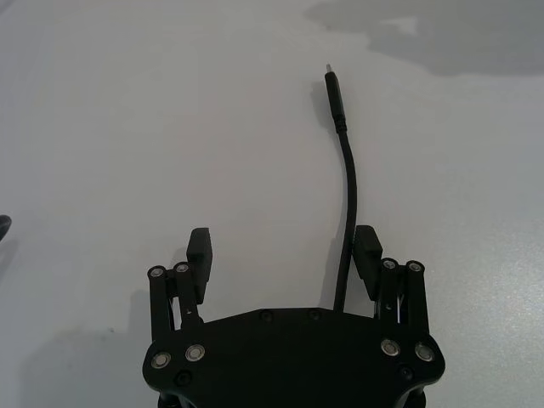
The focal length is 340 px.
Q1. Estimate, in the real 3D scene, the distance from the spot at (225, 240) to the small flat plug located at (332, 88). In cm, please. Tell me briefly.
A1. 12.7 centimetres

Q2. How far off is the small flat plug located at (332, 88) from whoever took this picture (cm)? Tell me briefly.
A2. The depth is 23.0 centimetres.

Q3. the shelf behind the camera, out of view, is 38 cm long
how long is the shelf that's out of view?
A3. 38 cm long

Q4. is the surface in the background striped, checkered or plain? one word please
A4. plain

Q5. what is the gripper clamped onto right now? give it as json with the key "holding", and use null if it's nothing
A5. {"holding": null}

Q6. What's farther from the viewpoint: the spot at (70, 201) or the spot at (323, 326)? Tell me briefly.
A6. The spot at (70, 201).

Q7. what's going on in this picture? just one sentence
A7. an open black two-fingered gripper is over a pale surface, with a black cable that ends in a metal-tipped plug lying near its right finger.

